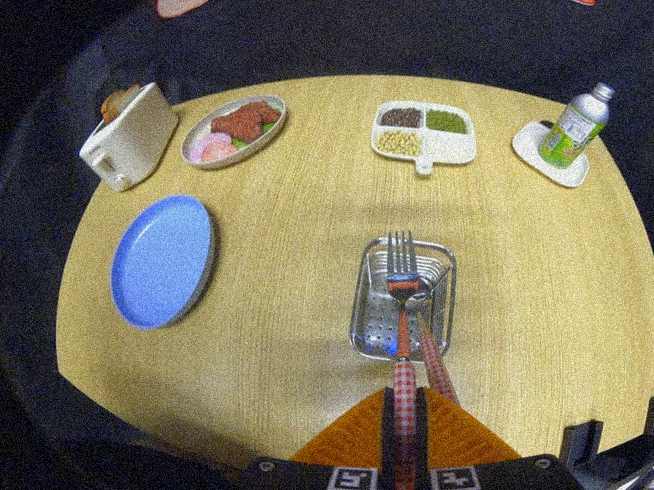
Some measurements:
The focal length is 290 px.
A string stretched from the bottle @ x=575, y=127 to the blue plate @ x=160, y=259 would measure 60.2 cm.
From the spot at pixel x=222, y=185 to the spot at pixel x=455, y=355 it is 42.1 cm.
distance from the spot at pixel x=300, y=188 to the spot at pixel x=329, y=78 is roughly 36.2 cm
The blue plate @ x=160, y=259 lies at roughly 38.2 cm from the camera.
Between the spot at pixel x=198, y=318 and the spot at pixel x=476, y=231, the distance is 36.9 cm.
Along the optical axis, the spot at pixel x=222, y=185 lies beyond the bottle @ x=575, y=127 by 19.4 cm.
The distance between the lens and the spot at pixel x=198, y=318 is 33.8 cm.
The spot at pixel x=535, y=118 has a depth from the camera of 39.3 cm.
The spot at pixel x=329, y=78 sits 54.4 cm from the camera.
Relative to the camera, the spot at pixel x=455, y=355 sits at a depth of 26.0 cm.
